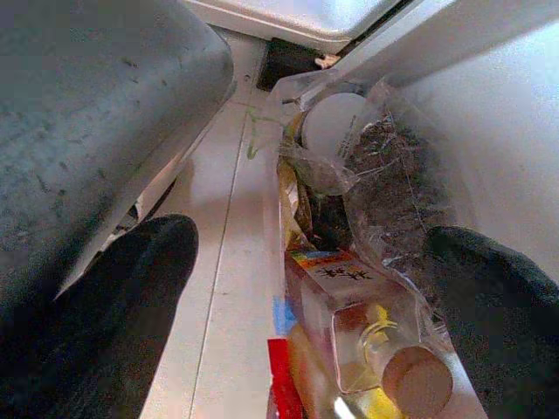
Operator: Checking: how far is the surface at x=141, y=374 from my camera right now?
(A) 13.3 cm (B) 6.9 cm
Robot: B
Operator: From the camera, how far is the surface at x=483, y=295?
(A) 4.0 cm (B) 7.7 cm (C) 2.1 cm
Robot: B
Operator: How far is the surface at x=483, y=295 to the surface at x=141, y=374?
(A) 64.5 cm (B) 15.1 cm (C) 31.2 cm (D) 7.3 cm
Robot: D
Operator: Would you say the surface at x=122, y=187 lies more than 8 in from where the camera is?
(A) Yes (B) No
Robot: B
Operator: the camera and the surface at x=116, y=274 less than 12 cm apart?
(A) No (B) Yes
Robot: B
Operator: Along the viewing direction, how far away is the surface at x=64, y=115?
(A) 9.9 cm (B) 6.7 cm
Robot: B
